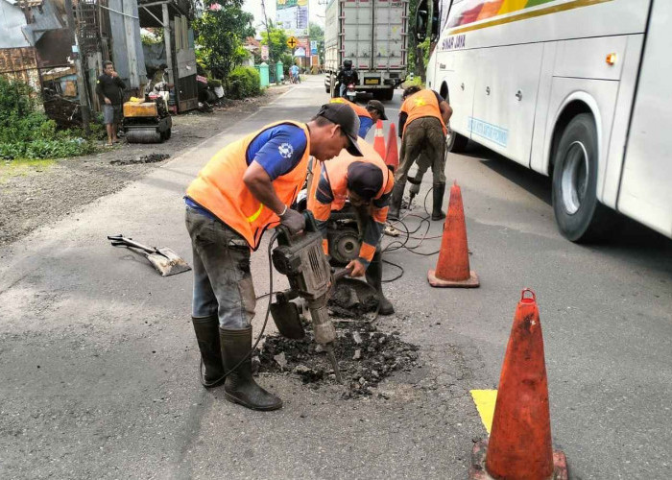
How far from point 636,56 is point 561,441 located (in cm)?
341

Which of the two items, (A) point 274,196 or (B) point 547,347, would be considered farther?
(B) point 547,347

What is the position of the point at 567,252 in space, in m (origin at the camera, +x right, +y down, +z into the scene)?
(2.29, 0.13, 5.66)

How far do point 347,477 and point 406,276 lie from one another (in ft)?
8.79

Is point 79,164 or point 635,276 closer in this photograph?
point 635,276

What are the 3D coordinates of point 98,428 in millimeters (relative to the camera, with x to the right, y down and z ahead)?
(-1238, 983, 2990)

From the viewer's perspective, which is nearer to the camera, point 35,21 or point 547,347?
point 547,347

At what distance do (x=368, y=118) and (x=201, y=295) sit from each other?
4109 millimetres

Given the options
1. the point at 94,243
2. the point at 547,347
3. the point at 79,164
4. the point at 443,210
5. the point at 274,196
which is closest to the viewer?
the point at 274,196

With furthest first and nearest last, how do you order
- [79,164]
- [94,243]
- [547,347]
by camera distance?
[79,164]
[94,243]
[547,347]

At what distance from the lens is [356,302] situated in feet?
14.1

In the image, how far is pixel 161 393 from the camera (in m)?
3.31

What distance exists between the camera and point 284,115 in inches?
750

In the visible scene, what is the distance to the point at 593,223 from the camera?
5.59 m

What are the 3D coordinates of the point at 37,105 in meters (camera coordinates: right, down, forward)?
(-6.74, -3.05, 12.98)

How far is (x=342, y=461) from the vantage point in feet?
8.89

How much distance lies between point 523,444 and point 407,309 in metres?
2.01

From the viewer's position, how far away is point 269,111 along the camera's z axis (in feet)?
68.4

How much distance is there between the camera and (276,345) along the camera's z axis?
3824 millimetres

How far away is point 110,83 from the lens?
1254 cm

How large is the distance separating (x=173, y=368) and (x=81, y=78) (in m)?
10.8

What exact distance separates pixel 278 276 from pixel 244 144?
8.15 ft

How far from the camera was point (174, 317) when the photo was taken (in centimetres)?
430
